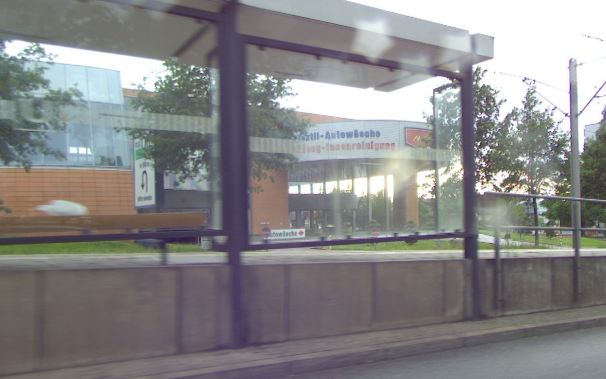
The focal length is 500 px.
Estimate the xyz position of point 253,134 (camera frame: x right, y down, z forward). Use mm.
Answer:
(-513, -546, 5199)

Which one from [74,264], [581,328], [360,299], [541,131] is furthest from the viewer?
[541,131]

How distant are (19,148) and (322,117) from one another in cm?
5754

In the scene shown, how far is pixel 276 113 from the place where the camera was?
27100 millimetres

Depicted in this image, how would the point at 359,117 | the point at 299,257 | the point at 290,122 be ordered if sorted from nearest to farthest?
the point at 299,257 < the point at 290,122 < the point at 359,117

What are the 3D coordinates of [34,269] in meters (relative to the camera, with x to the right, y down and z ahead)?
(-2.26, 0.64, 4.12)

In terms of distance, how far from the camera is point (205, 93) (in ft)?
17.9

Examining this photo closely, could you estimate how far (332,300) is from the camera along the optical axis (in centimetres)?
567

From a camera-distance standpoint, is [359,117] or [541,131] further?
[359,117]

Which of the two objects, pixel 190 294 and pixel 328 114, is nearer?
pixel 190 294

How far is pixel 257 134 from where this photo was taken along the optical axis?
526 centimetres

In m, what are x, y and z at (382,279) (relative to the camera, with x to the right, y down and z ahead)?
(0.98, 1.06, 6.09)

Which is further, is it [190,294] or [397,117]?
[397,117]

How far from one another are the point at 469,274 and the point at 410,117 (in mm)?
62075

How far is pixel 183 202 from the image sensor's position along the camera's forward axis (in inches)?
2465

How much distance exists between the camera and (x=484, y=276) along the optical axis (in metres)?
7.10

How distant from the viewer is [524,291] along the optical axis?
24.5ft

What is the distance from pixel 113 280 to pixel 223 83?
2.14 metres

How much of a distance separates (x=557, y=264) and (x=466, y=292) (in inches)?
87.0

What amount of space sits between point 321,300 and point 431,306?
175 centimetres

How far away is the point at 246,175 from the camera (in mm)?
5232

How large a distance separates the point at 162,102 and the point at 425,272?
19.9m

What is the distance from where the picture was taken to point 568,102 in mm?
18260
